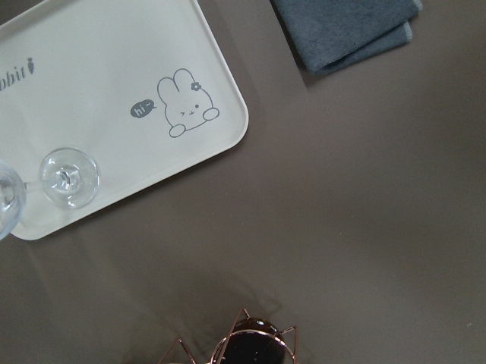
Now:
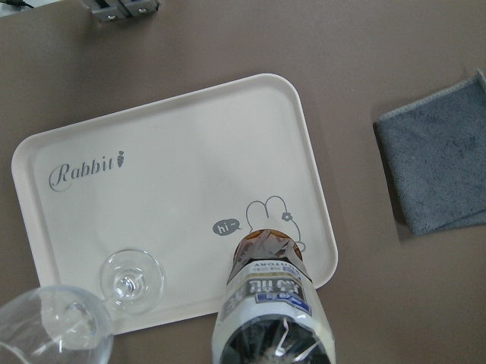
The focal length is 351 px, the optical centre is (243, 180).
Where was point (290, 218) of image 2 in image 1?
[199, 87]
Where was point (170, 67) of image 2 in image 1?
out of view
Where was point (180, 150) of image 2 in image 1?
[83, 44]
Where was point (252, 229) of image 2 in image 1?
[166, 105]
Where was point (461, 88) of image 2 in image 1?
out of view
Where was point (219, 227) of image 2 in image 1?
[136, 110]
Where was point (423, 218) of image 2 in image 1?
[317, 55]
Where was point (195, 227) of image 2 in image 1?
[114, 115]
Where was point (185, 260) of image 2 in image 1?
[112, 148]
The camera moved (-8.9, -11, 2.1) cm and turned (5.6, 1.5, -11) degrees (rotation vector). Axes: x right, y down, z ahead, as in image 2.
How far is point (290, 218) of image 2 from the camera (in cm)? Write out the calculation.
Match in image 1: (199, 87)
Lens distortion: small
With the camera's turn undone = (199, 87) rotated by (-5.6, -1.5, 11) degrees = (206, 115)
Disparity in y = 115 - 218 = -103 px
Pixels from centre = 115 - 180 = -65 px
Depth = (focal length · move down - pixels from centre · move ahead) / disparity = (351 · (-11) - (-65) · 2.1) / (-103) = (-3861 - (-136.5)) / (-103) = -3724.5 / (-103) = 36.2 cm
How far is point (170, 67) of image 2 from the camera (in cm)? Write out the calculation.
Match in image 1: out of view, so can't triangulate
Depth by eye ≈ 36.6 cm
